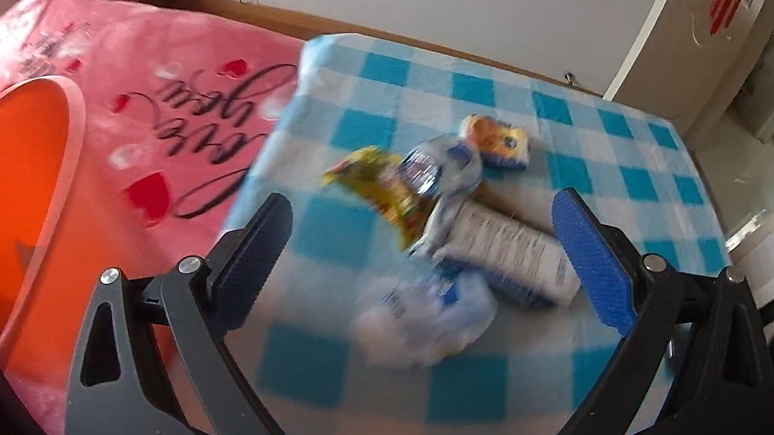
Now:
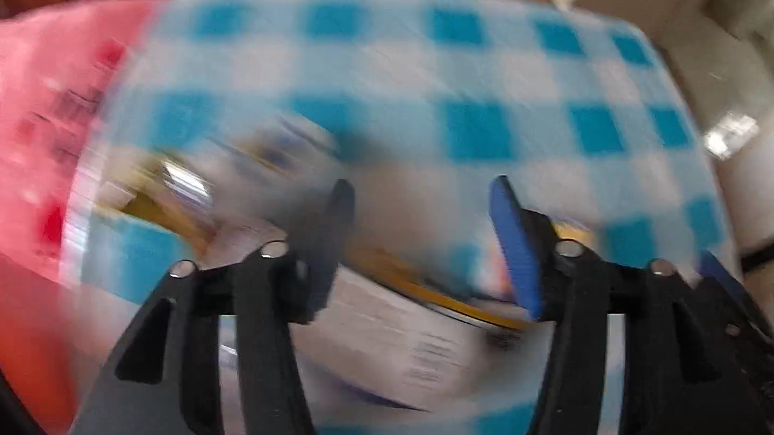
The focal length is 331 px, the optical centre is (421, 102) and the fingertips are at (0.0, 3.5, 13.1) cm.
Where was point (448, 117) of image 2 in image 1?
[547, 161]
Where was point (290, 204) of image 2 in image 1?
[472, 192]
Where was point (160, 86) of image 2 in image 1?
[335, 102]
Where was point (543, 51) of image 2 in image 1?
[605, 129]
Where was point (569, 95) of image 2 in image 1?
[622, 159]
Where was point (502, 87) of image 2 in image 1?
[580, 147]
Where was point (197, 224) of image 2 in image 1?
[418, 201]
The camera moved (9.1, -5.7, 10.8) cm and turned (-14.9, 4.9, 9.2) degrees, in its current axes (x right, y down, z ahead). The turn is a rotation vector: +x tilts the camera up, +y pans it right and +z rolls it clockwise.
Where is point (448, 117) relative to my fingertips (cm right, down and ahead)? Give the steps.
Match in image 1: (547, 161)
Lens distortion: too large to triangulate
Depth by eye ≈ 23.9 cm
Right of the camera = (x − centre x) × depth ÷ focal length = (448 − 421) × 23.9 ÷ 331 = 1.9 cm
Down from the camera = (y − centre y) × depth ÷ focal length = (117 − 102) × 23.9 ÷ 331 = 1.1 cm
From the fingertips = (right, down, depth) − fingertips = (1.9, 1.1, 23.9) − (0.0, 3.5, 13.1) = (1.9, -2.4, 10.8) cm
Would the fingertips close on that exact spot? no
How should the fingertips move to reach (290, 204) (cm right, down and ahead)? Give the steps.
Match in image 1: (472, 192)
Lens distortion: too large to triangulate
Depth by eye ≈ 16.4 cm
Right of the camera ≈ -7.1 cm
Down from the camera ≈ 5.5 cm
From the fingertips = (right, down, depth) − fingertips = (-7.1, 5.5, 16.4) − (0.0, 3.5, 13.1) = (-7.1, 2.0, 3.3) cm
Would the fingertips close on that exact spot? no
